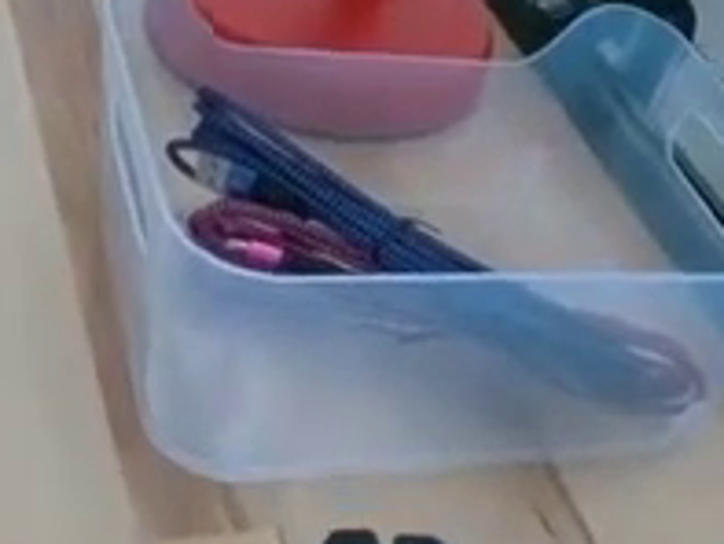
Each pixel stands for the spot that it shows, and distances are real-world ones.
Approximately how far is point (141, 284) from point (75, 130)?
0.13 metres

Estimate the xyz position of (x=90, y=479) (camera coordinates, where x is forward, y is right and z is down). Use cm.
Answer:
(30.4, -7.1, 5.4)

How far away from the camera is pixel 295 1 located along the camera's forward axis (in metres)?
0.47

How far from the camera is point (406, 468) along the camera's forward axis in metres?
0.34

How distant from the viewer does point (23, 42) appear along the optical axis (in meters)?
0.45

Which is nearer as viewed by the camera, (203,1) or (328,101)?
(328,101)

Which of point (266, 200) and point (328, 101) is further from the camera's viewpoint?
point (328, 101)

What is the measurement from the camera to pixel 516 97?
1.435 feet

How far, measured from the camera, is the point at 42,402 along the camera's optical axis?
32.0cm

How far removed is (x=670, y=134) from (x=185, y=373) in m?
0.20

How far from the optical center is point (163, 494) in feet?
1.01

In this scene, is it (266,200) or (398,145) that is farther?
(398,145)

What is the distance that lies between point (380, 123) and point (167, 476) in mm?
165

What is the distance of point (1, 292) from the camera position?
1.139ft

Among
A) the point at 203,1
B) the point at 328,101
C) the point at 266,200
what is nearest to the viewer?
the point at 266,200

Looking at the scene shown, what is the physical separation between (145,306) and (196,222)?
0.07 m

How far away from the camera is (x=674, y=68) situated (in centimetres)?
40.4

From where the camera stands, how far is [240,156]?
1.230 ft

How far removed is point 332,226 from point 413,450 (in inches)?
2.99

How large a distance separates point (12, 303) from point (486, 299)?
145 millimetres

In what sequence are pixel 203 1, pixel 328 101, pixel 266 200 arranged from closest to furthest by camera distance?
pixel 266 200 < pixel 328 101 < pixel 203 1

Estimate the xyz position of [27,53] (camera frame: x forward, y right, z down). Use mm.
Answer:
(445, -126, -81)

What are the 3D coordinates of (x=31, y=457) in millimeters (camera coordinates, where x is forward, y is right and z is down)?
(304, -87, 49)
